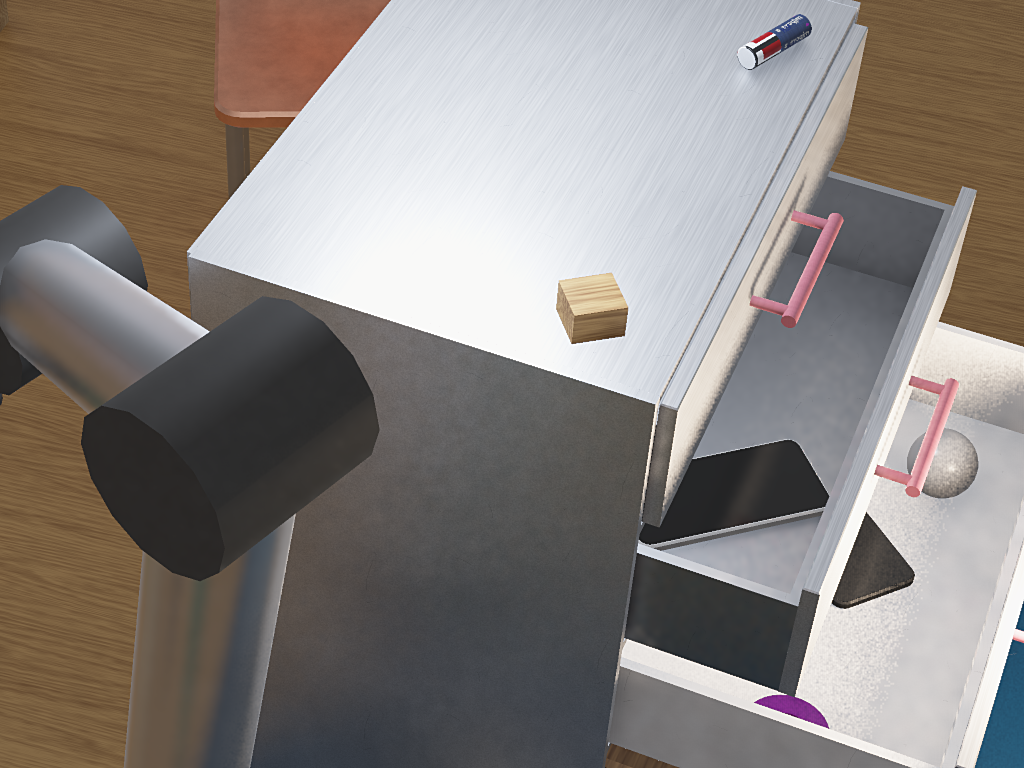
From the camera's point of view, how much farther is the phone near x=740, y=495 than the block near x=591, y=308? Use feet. 0.8 feet.
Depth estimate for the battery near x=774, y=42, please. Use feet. 5.1 feet.
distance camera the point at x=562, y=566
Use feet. 4.6 feet.
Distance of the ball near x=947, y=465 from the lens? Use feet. 5.6 feet.
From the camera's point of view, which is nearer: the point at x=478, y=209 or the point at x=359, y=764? The point at x=478, y=209.
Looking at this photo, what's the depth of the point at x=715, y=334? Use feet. 4.4 feet.
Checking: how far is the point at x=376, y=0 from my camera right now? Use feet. 11.3 feet.
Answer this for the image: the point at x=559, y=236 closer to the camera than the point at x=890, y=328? Yes.
